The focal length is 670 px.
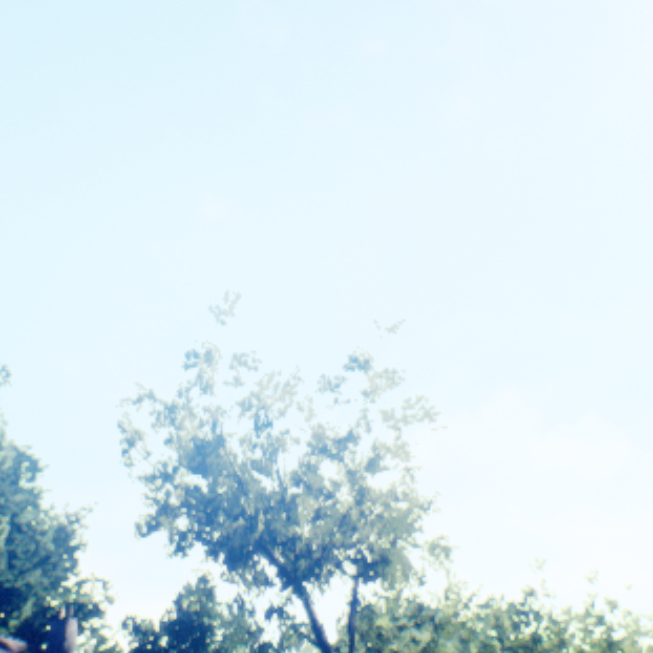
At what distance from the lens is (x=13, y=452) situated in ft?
171

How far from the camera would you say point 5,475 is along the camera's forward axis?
52713 mm

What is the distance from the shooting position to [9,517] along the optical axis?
174ft

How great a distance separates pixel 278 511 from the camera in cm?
2745

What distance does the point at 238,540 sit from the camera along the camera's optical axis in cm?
2674

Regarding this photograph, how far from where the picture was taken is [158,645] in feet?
259

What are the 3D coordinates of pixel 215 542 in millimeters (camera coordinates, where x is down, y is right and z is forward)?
(9892, -5537, 33001)

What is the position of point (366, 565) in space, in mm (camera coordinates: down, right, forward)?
(11200, 1583, 34726)

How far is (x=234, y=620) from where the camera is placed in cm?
8466

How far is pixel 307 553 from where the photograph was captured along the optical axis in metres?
29.8

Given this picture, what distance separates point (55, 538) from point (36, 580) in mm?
4833

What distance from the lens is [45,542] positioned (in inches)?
2350

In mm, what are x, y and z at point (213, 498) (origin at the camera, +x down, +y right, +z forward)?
(7194, -5160, 30018)
